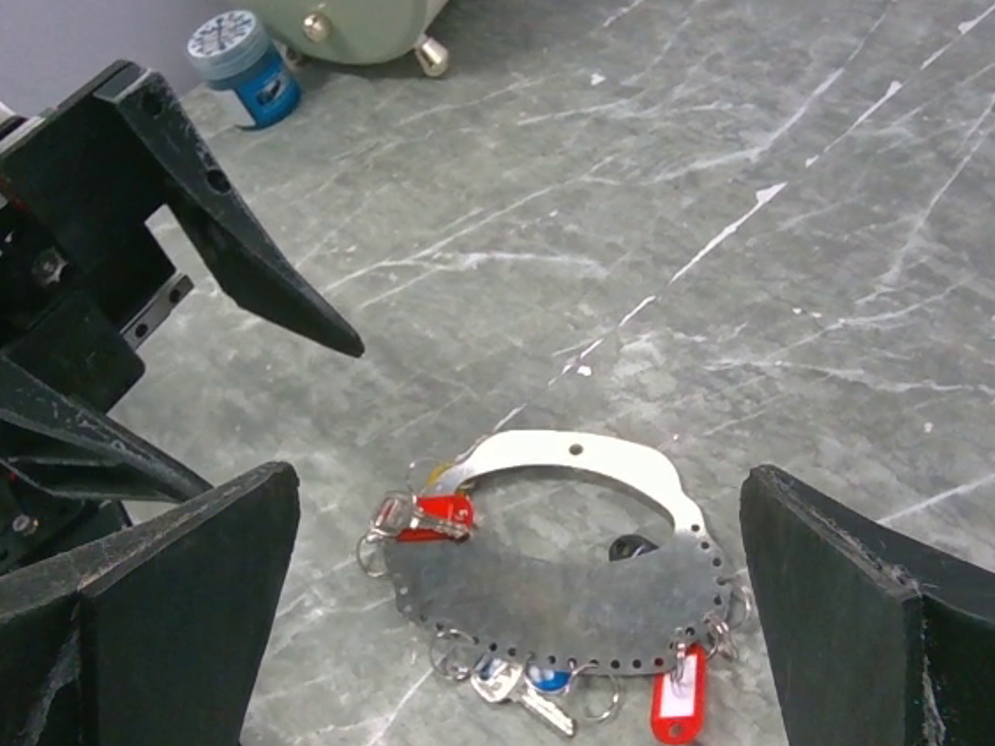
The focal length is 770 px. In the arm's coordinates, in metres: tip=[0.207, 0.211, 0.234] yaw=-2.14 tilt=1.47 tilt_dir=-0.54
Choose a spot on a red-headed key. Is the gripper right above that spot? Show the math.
Red-headed key: pixel (676, 715)
Spot straight below the gripper: (657, 705)
Gap right in the image ≈ 0.008 m
Gap up in the image ≈ -0.005 m
Image right, in the arm's axes = (cos(yaw), sin(yaw)) = (cos(-2.14), sin(-2.14)) = (-0.539, -0.842)
Image up, in the arm's axes = (-sin(yaw), cos(yaw)) = (0.842, -0.539)
Move = gap right · image right + gap up · image up = 0.008 · (-0.539, -0.842) + (-0.005) · (0.842, -0.539) = (-0.009, -0.004) m
Goal = tip + move = (0.207, 0.211) + (-0.009, -0.004) = (0.198, 0.207) m
Distance to move = √((-0.009)² + (-0.004)²) = 0.010 m
Lined up (within 0.02 m)? 0.010 < 0.02, so yes
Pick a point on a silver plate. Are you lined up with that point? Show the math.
Silver plate: pixel (553, 612)
Spot straight below the gripper: (657, 705)
Gap right in the image ≈ -0.049 m
Gap up in the image ≈ 0.046 m
Image right, in the arm's axes = (cos(yaw), sin(yaw)) = (cos(-2.14), sin(-2.14)) = (-0.539, -0.842)
Image up, in the arm's axes = (-sin(yaw), cos(yaw)) = (0.842, -0.539)
Move = gap right · image right + gap up · image up = -0.049 · (-0.539, -0.842) + 0.046 · (0.842, -0.539) = (0.065, 0.016) m
Goal = tip + move = (0.207, 0.211) + (0.065, 0.016) = (0.272, 0.227) m
Distance to move = √(0.065² + 0.016²) = 0.067 m
Lined up (within 0.02 m)? 0.067 ≥ 0.02, so no
